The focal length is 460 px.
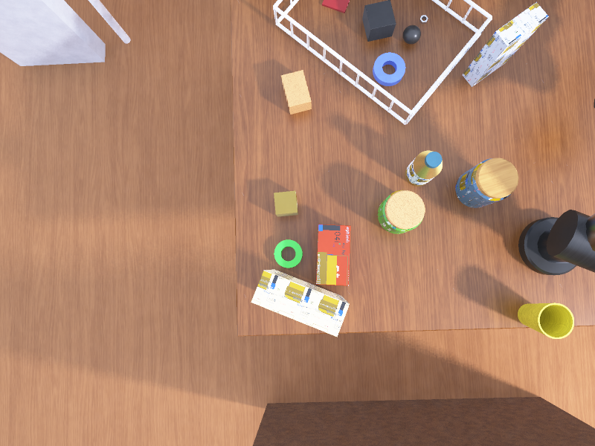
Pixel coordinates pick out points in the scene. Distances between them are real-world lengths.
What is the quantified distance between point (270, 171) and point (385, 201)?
26.8cm

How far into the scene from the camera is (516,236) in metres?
0.995

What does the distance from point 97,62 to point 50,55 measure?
0.508 ft

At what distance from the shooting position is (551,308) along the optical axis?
0.920 m

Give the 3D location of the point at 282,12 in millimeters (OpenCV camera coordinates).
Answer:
(-33, -450, 985)

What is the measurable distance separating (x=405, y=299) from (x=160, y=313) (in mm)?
997

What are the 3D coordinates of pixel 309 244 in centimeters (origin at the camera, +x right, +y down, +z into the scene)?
(2.7, 4.8, 101.0)

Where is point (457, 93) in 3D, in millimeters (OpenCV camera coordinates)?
(356, -290, 1030)

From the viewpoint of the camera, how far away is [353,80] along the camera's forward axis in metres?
1.034

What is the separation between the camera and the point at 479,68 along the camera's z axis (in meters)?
0.958

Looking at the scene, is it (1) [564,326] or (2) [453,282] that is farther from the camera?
(2) [453,282]

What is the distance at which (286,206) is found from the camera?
0.974 meters

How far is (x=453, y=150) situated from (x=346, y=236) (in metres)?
0.319

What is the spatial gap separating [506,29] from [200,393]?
4.692 ft

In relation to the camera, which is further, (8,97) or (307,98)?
(8,97)

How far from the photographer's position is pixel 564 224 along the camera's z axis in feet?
2.765

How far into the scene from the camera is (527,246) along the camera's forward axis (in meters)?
0.958

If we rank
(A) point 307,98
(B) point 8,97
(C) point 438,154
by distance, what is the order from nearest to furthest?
(C) point 438,154
(A) point 307,98
(B) point 8,97

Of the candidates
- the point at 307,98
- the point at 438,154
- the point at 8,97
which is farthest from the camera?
the point at 8,97

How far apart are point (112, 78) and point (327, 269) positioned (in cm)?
128.6

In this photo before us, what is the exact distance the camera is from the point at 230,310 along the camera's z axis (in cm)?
164.8

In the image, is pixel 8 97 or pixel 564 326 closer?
pixel 564 326

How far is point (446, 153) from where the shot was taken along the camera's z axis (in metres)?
1.018
